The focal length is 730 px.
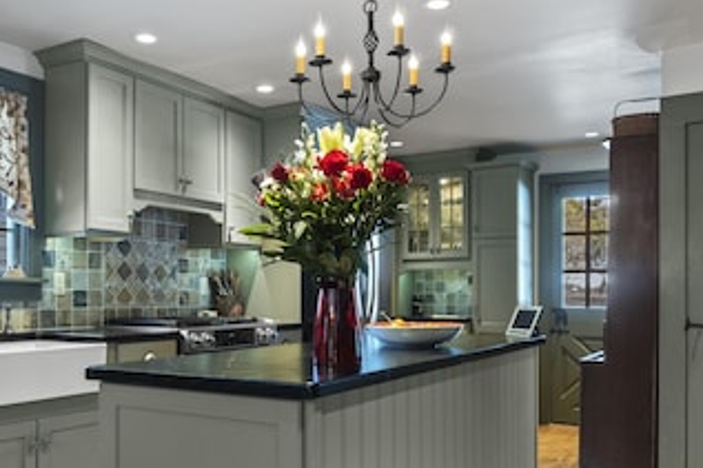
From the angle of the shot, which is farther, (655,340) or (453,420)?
(655,340)

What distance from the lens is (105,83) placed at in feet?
12.4

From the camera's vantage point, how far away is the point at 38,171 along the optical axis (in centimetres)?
377

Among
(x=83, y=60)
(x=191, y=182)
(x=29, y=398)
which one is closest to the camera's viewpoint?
(x=29, y=398)

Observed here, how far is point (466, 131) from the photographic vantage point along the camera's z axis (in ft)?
19.6

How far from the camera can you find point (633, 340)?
13.1 feet

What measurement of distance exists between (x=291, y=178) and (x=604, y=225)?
17.6 feet

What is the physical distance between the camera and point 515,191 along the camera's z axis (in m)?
6.39

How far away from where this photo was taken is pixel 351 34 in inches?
144

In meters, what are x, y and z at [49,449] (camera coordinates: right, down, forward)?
(-1.28, 0.91, 2.94)

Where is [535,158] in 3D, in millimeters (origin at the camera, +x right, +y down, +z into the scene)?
(1592, -645, 6683)

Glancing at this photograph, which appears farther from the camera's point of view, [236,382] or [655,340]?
[655,340]

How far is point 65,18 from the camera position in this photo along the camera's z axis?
335 centimetres

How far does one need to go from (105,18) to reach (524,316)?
2890mm

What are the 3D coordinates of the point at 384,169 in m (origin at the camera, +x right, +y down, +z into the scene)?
(0.08, -0.17, 1.98)

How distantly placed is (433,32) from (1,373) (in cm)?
251

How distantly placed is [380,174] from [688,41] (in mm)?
2624

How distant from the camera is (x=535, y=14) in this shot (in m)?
3.49

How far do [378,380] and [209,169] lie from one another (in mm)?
3016

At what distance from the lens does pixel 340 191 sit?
1.90 metres

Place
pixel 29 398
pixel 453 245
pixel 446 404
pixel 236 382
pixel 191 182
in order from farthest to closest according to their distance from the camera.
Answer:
pixel 453 245, pixel 191 182, pixel 29 398, pixel 446 404, pixel 236 382

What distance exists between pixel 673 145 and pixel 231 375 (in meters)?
3.05

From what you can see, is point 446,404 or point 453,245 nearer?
point 446,404
